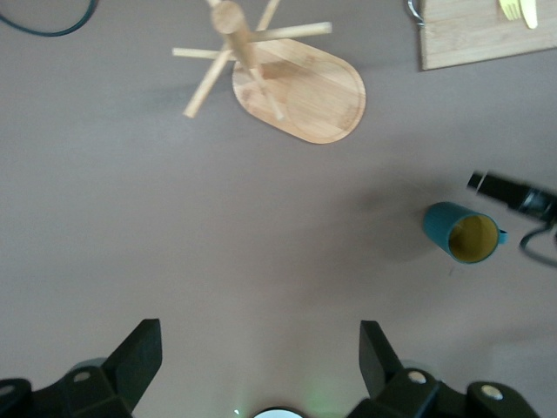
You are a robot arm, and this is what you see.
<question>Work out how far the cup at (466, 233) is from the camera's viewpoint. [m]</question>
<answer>It's roughly 0.581 m from the lens.</answer>
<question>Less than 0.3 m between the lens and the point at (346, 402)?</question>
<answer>no</answer>
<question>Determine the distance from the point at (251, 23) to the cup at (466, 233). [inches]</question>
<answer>Just about 19.6 in.</answer>
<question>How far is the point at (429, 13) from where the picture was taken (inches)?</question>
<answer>20.0 in from the camera.</answer>
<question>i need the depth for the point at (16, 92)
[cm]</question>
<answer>The point at (16, 92) sits about 55.4 cm away.</answer>
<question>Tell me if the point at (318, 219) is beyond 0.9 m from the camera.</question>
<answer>no</answer>
